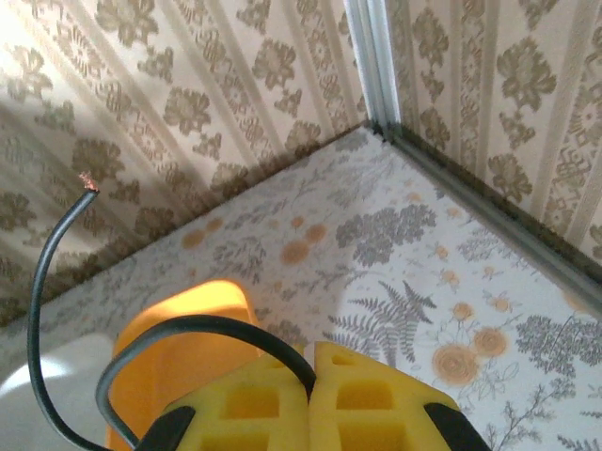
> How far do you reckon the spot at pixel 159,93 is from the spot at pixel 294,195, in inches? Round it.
~9 in
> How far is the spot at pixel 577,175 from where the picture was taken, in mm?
352 mm, roughly.
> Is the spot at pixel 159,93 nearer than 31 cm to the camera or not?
No
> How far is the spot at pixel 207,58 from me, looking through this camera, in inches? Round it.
Around 19 in.
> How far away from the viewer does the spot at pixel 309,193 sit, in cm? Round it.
Approximately 57 cm.
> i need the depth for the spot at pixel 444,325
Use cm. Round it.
The spot at pixel 444,325 sits about 38 cm away.
